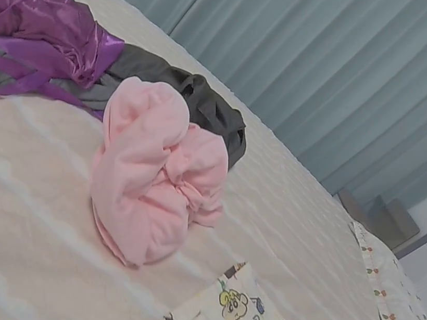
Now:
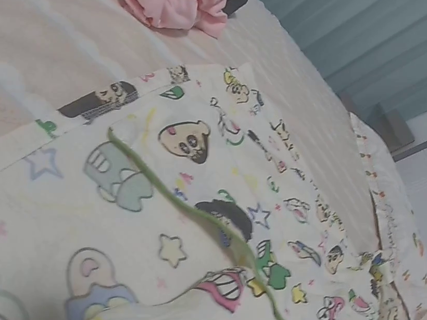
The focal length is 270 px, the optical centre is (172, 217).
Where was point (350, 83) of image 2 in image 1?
[350, 180]
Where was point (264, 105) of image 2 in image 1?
[264, 310]
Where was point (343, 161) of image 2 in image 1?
[349, 298]
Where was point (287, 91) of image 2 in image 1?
[289, 248]
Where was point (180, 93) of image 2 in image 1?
out of view
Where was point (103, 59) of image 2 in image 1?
out of view
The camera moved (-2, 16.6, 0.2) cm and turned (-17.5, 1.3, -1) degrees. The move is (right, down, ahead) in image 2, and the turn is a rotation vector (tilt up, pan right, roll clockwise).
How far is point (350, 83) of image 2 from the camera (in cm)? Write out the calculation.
Match in image 1: (350, 180)
Lens distortion: too large to triangulate
Estimated depth ≈ 126.9 cm
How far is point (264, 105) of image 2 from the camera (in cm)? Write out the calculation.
Match in image 1: (264, 310)
Lens distortion: too large to triangulate
Estimated depth ≈ 33.3 cm
